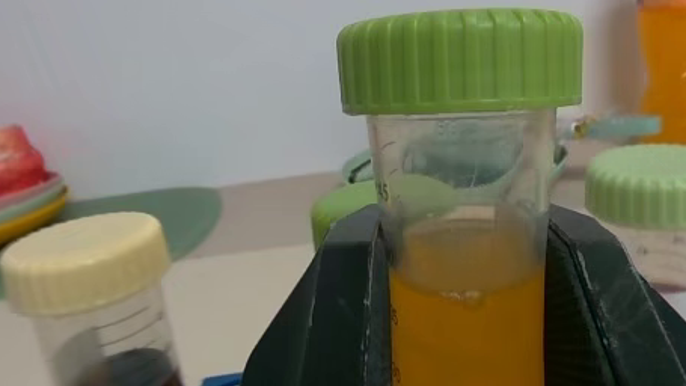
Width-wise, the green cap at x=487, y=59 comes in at 0.5 inches.
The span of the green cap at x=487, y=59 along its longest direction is 1.3 inches.
